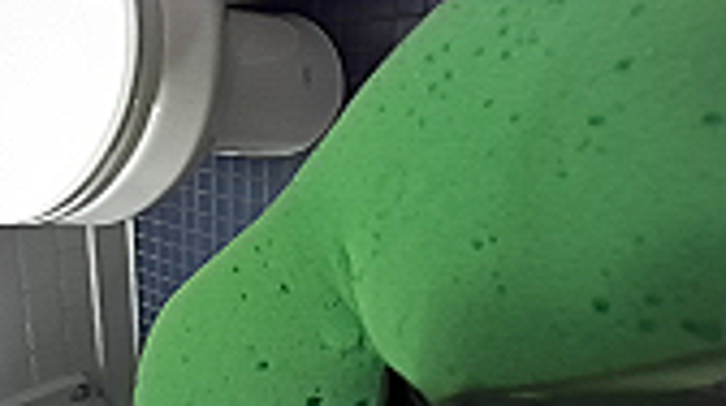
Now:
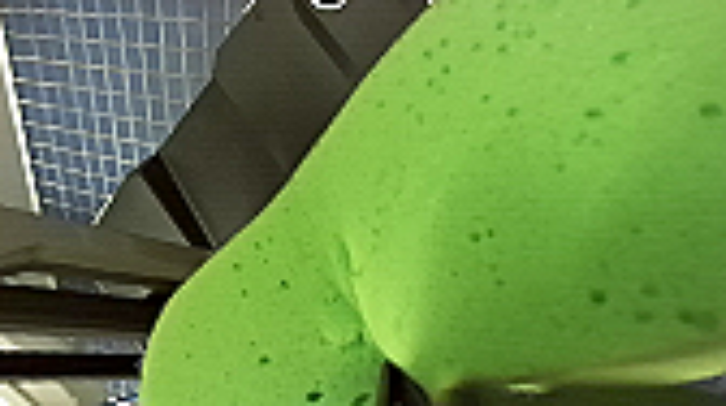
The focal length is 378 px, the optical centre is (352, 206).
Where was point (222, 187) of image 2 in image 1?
out of view
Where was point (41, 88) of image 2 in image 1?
[156, 245]
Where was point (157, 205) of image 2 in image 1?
out of view
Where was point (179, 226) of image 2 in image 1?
out of view
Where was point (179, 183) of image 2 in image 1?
out of view
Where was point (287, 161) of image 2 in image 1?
out of view
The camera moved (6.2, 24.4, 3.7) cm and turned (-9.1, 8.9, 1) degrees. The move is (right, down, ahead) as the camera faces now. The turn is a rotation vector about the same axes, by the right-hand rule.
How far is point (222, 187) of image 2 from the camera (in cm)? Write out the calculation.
Same point in image 1: out of view, so can't triangulate
Estimated depth ≈ 48.5 cm
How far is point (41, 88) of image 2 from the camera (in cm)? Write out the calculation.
Same point in image 1: (156, 245)
Lens distortion: small
Corrected for the turn = (156, 245) rotated by (9.1, -8.9, -1) degrees = (76, 190)
Shift in y = 190 - 88 = 102 px
Pixels from centre = 190 - 206 = -16 px
Depth = (focal length · move down - pixels from centre · move ahead) / shift = (378 · 24.4 - (-16) · 3.7) / 102 = (9223.2 - (-59.2)) / 102 = 9282.4 / 102 = 91.0 cm
